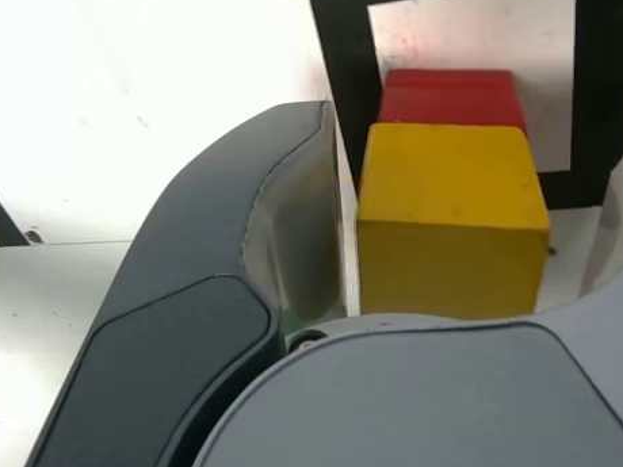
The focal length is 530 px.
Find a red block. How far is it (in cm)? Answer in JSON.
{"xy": [417, 96], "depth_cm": 15.9}
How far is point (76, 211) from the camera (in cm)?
24.3
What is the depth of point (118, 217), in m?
0.240
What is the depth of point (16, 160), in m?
0.231
